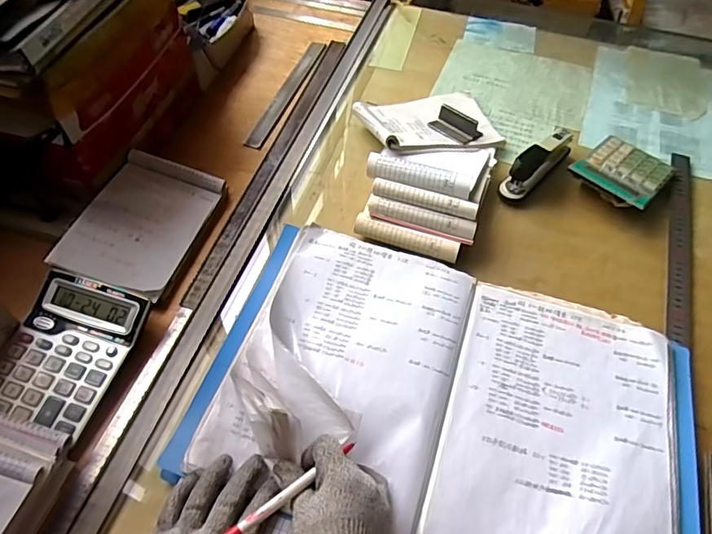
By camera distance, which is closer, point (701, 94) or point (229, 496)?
point (229, 496)

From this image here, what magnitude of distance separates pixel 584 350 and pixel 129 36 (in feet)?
2.150

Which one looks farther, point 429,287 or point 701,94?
point 701,94

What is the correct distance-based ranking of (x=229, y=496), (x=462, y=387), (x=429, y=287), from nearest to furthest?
(x=229, y=496), (x=462, y=387), (x=429, y=287)

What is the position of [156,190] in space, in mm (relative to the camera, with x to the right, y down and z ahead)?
(-265, -102, 664)

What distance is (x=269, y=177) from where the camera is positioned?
726 millimetres

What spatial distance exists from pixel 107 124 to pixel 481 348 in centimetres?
52.7

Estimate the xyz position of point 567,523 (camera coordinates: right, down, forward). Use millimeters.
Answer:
(188, 229, 447)

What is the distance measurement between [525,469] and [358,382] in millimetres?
179

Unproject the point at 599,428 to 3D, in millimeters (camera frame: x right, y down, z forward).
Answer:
(243, 161, 501)

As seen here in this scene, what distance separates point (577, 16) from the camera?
1.591m

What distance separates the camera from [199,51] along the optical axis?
2.555 ft

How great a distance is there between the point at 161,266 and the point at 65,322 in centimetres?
11.9

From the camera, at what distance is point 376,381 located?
514mm

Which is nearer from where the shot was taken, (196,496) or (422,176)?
(196,496)

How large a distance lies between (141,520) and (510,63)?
0.880 metres

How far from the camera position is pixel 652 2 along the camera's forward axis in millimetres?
1823

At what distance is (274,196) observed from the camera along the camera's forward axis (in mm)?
701

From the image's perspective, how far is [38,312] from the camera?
568 mm

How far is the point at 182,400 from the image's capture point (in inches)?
20.96

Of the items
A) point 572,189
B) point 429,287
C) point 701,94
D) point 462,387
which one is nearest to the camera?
point 462,387

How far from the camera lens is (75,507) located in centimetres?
47.1

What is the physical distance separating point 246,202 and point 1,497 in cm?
41.8
